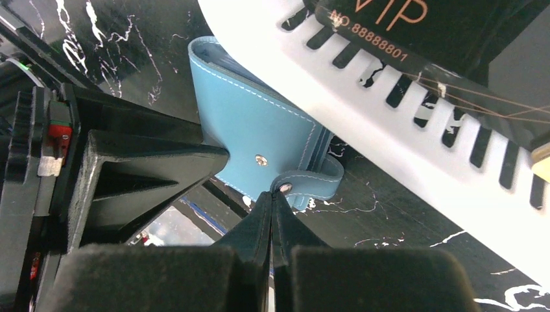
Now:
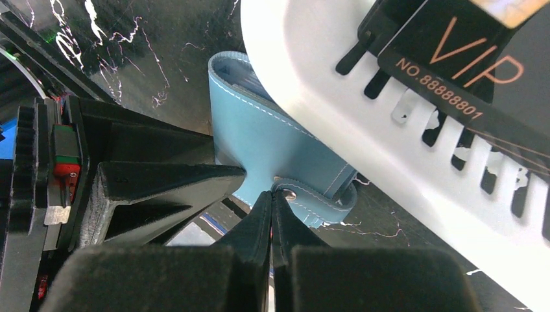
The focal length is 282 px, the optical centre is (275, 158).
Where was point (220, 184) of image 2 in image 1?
[204, 161]
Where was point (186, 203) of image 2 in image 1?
[172, 178]
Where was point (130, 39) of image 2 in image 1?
[125, 38]
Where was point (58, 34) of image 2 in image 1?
[65, 41]
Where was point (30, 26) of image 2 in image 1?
[41, 37]
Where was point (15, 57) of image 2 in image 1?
[28, 67]
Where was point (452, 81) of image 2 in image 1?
[376, 26]
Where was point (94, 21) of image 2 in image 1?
[95, 24]
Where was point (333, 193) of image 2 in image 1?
[308, 162]
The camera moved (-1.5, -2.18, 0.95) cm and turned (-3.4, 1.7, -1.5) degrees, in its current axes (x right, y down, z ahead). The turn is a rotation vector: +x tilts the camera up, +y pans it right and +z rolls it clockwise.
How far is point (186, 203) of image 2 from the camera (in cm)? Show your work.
Match in image 1: (172, 178)
Lens distortion: small
With the camera's turn undone = (172, 178) rotated by (3.4, -1.7, 1.5) degrees = (162, 159)
Disparity in y = 159 − 203 = -44 px
Pixels from centre = 159 − 158 = 1 px
Depth = (focal length × move down − pixels from centre × move ahead) / disparity = (282 × (-2.18) − 1 × 0.95) / (-44) = (-614.76 − 0.95) / (-44) = -615.71 / (-44) = 14.0 cm
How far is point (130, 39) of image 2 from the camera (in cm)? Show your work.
Match in image 1: (125, 38)
Lens distortion: small
With the camera's turn undone = (125, 38) rotated by (3.4, -1.7, 1.5) degrees = (113, 11)
Disparity in y = 11 − 39 = -28 px
Pixels from centre = 11 − 158 = -147 px
Depth = (focal length × move down − pixels from centre × move ahead) / disparity = (282 × (-2.18) − (-147) × 0.95) / (-28) = (-614.76 − (-139.65)) / (-28) = -475.11 / (-28) = 17.0 cm
